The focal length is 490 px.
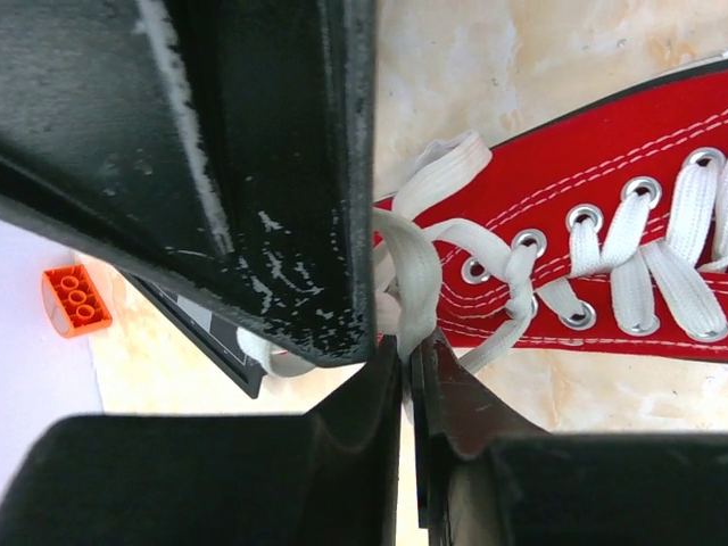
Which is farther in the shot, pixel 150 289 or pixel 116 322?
pixel 116 322

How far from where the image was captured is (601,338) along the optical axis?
0.424 feet

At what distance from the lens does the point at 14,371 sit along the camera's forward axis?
1.520 ft

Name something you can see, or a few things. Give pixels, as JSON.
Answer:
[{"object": "white laces", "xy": [652, 273]}]

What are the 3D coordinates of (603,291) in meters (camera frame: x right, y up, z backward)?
(0.063, -0.005, -0.123)

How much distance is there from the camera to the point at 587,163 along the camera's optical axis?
0.433 ft

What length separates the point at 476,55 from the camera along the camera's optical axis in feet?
0.631

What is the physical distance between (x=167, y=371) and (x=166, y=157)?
381mm

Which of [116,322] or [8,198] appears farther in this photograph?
[116,322]

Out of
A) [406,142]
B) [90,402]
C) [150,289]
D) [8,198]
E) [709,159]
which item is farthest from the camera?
[90,402]

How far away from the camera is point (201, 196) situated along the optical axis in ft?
0.242

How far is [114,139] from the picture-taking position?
0.067 meters

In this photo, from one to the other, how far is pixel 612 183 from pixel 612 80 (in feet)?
0.190

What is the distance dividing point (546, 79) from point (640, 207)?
7.8cm

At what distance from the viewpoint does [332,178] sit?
0.076 meters

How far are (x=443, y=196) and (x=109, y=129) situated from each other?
0.107 m

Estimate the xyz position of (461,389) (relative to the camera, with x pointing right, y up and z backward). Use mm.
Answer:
(19, -23, -94)

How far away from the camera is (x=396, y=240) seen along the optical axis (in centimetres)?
13.2
